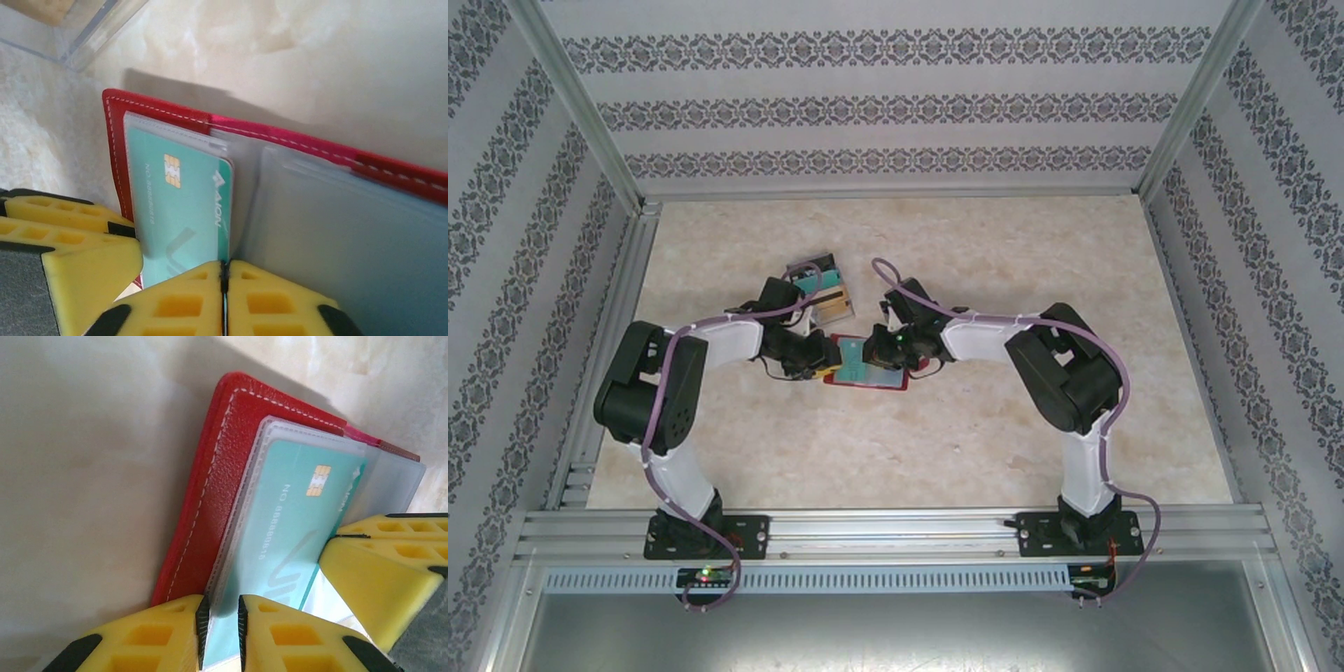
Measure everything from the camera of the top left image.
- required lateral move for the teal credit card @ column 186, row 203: Left.
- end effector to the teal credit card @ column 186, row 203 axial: 0.01 metres.
